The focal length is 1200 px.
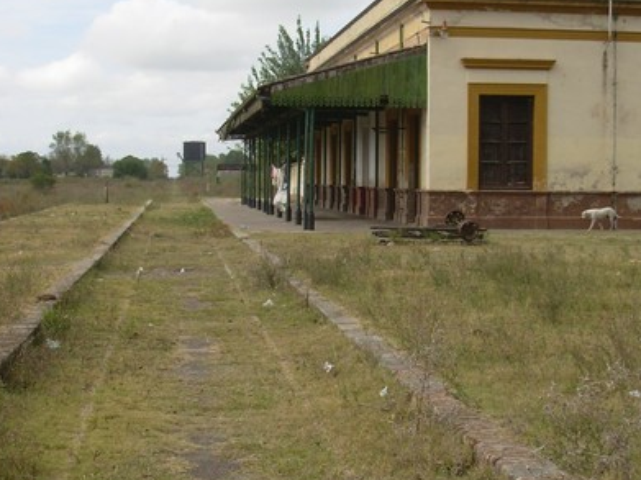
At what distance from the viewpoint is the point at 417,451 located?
597cm

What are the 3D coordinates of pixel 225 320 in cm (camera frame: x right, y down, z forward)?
(-92, 78, 1174)

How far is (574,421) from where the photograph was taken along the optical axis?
6.09 meters

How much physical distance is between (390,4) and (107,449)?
2667cm

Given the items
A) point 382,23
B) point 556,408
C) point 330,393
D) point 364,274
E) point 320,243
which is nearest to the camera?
point 556,408

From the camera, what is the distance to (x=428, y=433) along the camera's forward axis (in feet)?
20.6

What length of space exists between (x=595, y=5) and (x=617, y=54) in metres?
1.23

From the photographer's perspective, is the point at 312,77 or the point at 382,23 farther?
the point at 382,23

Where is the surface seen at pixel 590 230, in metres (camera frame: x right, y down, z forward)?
(5.86, -0.21, 25.87)

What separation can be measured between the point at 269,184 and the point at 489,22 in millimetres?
14074

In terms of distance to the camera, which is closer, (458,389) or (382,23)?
(458,389)

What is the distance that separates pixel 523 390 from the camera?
286 inches

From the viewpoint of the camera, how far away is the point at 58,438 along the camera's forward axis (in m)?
6.69

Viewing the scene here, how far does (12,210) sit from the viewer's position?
41265mm

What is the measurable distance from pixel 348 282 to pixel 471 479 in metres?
7.94

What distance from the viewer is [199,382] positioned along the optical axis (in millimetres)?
8505

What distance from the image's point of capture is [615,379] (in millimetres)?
6638

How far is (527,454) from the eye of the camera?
18.1 feet

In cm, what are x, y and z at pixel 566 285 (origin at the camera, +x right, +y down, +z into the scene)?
(252, 47, 1225)

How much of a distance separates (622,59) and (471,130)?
4.02 m

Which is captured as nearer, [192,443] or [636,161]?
[192,443]

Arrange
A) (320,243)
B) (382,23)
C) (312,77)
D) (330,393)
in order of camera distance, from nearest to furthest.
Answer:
(330,393), (320,243), (312,77), (382,23)

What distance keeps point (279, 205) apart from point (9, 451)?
27608mm
